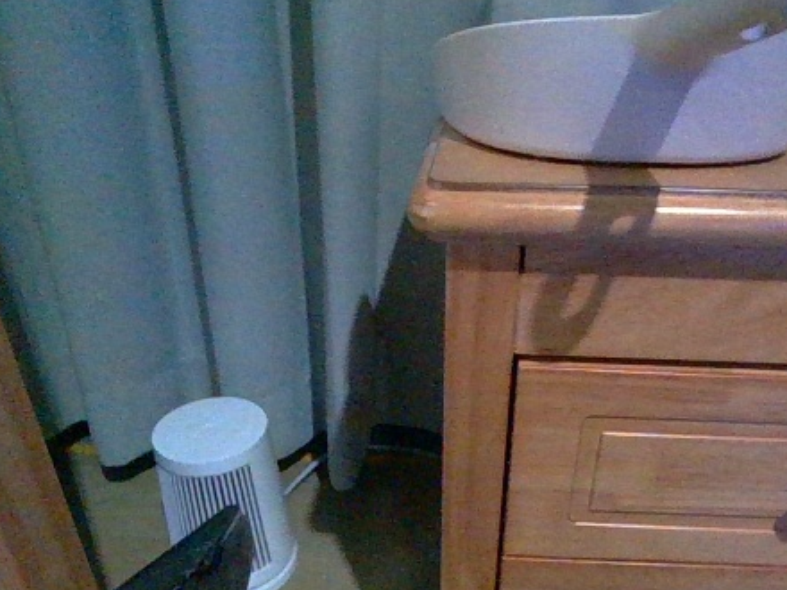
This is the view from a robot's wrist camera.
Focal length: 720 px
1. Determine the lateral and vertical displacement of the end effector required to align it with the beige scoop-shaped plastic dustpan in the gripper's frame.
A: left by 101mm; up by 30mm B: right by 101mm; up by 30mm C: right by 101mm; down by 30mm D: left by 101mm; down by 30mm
B
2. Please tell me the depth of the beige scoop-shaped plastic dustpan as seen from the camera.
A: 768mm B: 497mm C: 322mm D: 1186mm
C
